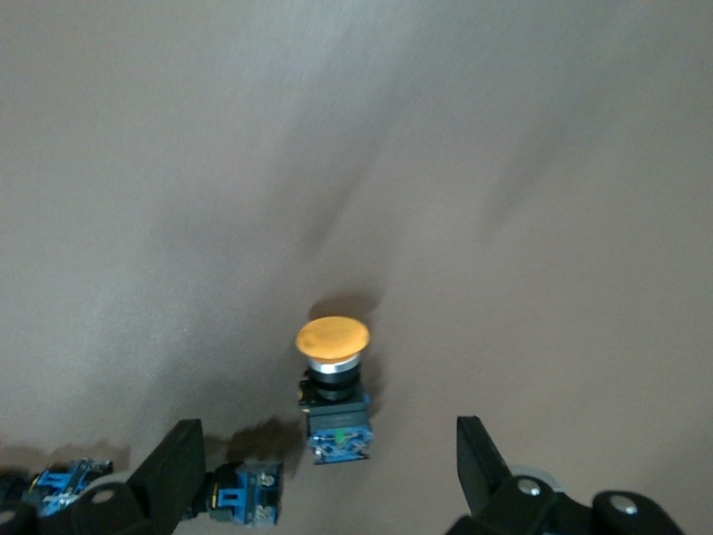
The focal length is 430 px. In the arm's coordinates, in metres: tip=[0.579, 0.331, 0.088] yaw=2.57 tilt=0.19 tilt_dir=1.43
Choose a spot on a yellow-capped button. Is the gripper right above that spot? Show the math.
Yellow-capped button: at (332, 385)
Going straight down, the gripper lands at: (327, 354)
Offset right in the image: about 0.002 m
Offset up in the image: about -0.023 m
Image right, in the arm's axes = (cos(yaw), sin(yaw)) = (cos(2.57), sin(2.57)) = (-0.841, 0.541)
Image up, in the arm's axes = (-sin(yaw), cos(yaw)) = (-0.541, -0.841)
Move = offset right * image right + offset up * image up = 0.002 * (-0.841, 0.541) + (-0.023) * (-0.541, -0.841) = (0.011, 0.020) m
Target = tip + move = (0.579, 0.331) + (0.011, 0.020) = (0.590, 0.351) m
Distance to move = sqrt(0.011^2 + 0.020^2) = 0.023 m
Lined up (within 0.02 m)? 0.023 >= 0.02, so no
